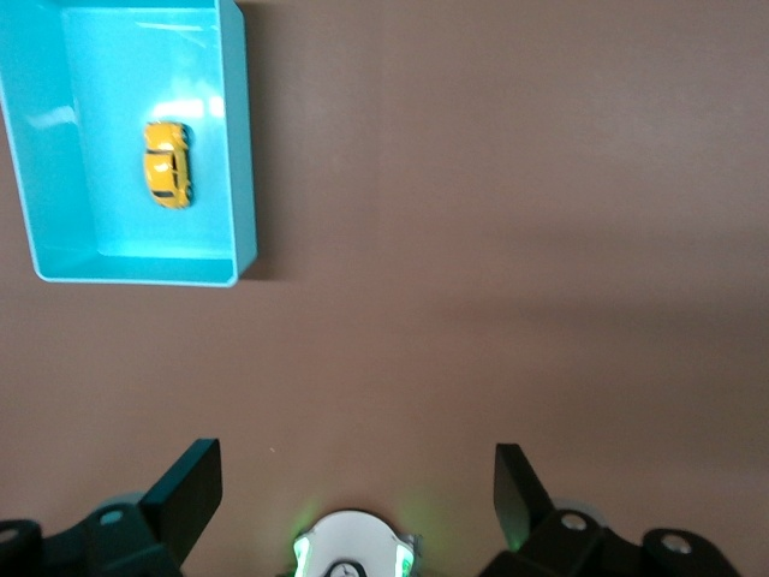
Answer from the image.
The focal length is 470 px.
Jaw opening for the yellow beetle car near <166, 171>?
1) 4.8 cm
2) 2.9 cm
1) 4.8 cm
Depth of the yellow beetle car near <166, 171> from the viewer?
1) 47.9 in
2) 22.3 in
2) 22.3 in
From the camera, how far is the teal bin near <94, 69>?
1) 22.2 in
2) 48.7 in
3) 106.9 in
1) 22.2 in
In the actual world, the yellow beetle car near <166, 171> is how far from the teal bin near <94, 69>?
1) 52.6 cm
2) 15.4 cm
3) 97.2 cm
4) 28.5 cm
2) 15.4 cm
